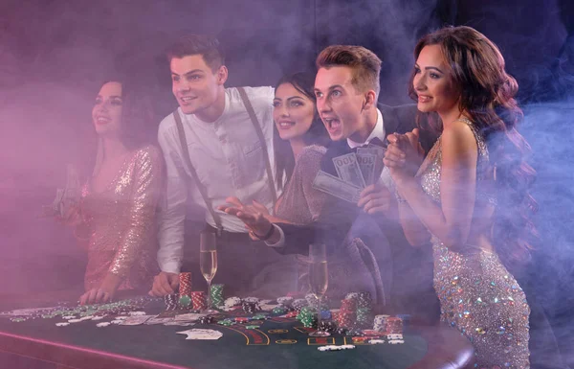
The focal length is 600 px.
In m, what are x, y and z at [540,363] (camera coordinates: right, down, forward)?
(1.22, 0.86, 2.88)

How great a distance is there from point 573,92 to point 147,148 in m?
2.34

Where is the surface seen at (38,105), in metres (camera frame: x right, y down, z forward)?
(-1.61, -0.51, 3.91)

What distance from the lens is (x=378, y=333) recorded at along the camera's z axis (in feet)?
6.24

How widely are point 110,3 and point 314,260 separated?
2594mm

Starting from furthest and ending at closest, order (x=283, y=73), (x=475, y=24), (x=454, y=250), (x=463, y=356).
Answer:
1. (x=283, y=73)
2. (x=475, y=24)
3. (x=454, y=250)
4. (x=463, y=356)

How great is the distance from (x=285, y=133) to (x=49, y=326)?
1.63 m

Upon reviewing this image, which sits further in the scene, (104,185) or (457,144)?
(104,185)

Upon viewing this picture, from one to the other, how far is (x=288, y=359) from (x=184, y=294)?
3.05ft

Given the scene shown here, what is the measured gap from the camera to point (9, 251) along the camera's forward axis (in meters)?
3.91

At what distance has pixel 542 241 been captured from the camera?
9.48ft

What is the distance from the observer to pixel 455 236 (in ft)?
7.39

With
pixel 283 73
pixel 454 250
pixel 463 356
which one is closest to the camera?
pixel 463 356

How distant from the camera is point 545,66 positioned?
8.94 feet

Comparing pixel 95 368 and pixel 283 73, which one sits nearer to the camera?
pixel 95 368

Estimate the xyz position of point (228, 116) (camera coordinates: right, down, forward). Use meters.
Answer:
(-0.34, -0.39, 3.48)

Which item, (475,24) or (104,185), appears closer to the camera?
(475,24)

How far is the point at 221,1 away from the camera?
365 centimetres

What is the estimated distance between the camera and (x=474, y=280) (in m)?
2.22

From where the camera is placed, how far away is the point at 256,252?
11.1 ft

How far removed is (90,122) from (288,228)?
1508 mm

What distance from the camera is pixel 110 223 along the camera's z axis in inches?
143

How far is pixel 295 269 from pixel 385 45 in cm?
126
